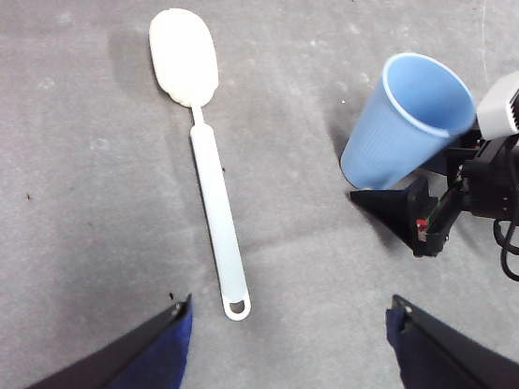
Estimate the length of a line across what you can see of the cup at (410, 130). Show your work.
True size ~ 7.0 cm
Opposite edges: (364, 108), (444, 147)
Size in the image = sqrt((444 - 364)**2 + (147 - 108)**2) = 89 px
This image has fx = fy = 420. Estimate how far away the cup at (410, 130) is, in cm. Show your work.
Distance from the camera = focal length * true size / size in the image = 420 * 7.0 / 89 = 33.0 cm
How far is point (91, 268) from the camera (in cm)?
29.2
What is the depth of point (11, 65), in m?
0.349
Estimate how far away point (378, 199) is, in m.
0.371
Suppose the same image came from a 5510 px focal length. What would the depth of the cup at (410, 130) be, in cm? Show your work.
Distance from the camera = focal length * true size / size in the image = 5510 * 7.0 / 89 = 433.4 cm
